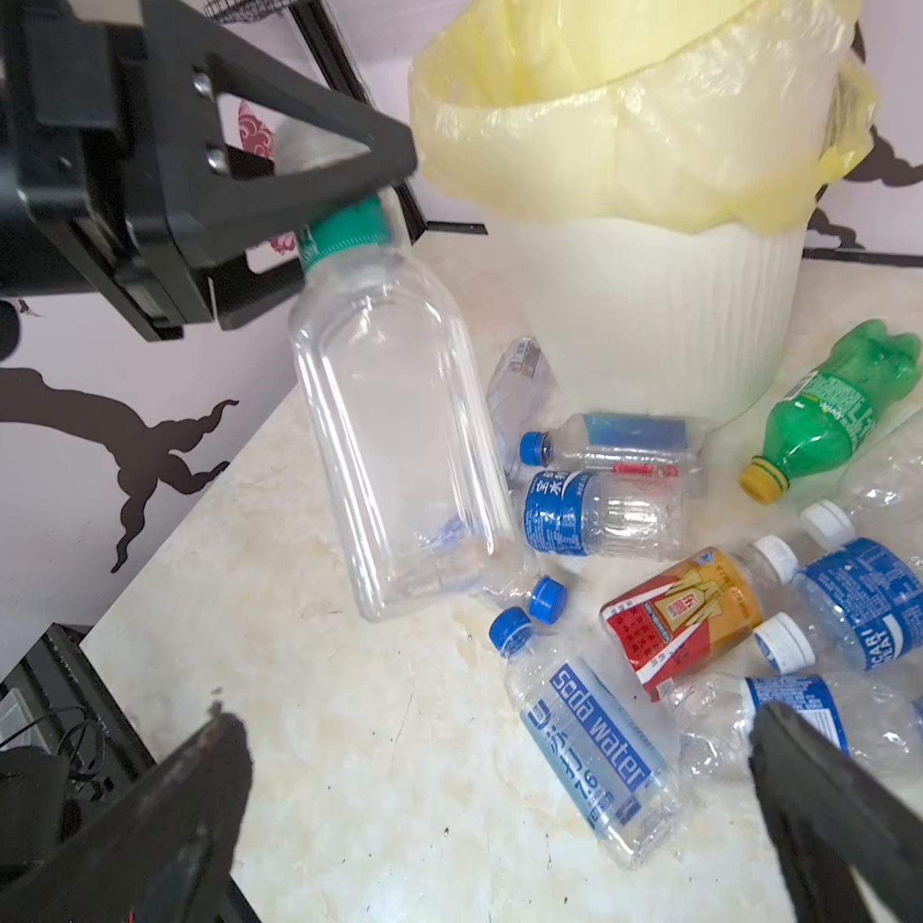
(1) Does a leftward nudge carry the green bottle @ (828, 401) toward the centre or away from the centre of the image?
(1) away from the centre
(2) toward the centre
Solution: 2
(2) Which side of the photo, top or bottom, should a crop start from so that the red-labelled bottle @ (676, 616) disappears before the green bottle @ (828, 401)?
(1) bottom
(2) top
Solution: 1
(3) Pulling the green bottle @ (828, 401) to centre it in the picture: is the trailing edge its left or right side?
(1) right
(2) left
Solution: 1
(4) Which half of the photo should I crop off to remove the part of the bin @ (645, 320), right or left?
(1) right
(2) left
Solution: 1
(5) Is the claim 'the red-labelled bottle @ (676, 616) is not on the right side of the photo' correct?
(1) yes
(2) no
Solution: 2
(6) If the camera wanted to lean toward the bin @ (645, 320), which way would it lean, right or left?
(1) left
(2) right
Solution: 2
